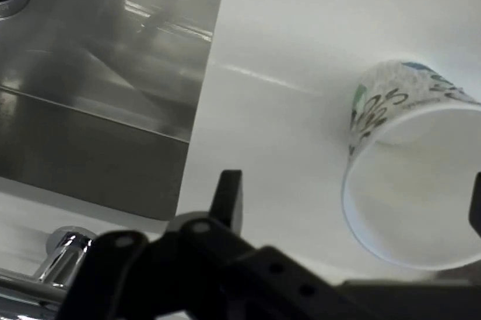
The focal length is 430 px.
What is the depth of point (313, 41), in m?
0.277
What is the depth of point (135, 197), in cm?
40.3
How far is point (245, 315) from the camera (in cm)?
9.7
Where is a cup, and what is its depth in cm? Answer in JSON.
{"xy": [428, 137], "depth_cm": 30.1}
